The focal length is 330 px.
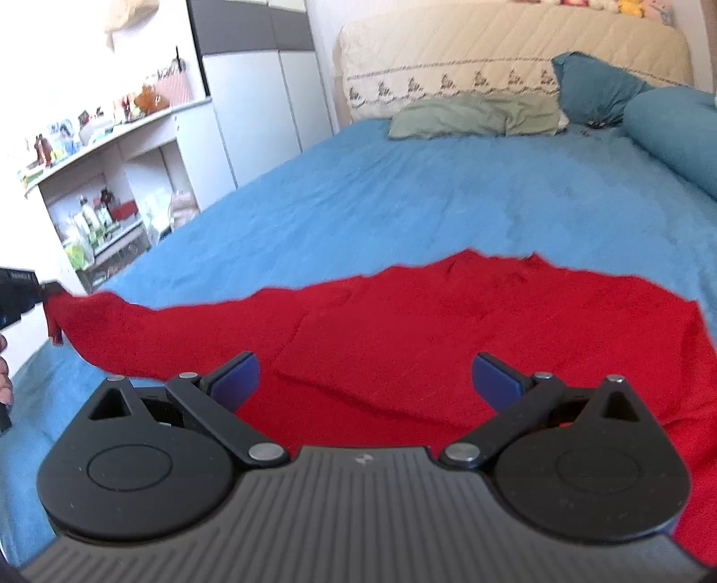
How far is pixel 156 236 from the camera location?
3.273ft

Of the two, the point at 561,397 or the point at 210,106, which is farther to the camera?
the point at 210,106

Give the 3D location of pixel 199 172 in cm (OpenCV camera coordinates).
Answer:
(-49.5, -33.5, 87.3)

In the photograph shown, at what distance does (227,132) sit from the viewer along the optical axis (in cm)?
97.6

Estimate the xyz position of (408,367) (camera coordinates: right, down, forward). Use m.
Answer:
(0.037, 0.070, 0.274)

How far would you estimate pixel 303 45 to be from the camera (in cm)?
136.8

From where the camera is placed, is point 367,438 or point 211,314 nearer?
point 367,438

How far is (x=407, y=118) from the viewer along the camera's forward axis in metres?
1.115

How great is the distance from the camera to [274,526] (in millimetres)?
40

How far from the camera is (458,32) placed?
116.3cm

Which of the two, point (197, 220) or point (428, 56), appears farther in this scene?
point (428, 56)

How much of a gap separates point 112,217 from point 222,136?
534 mm

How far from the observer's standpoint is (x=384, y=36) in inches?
50.57

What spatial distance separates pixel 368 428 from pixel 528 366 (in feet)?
0.457

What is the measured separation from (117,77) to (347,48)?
1096mm

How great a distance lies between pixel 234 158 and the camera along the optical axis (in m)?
1.022

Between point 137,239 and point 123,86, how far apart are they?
62.6 cm
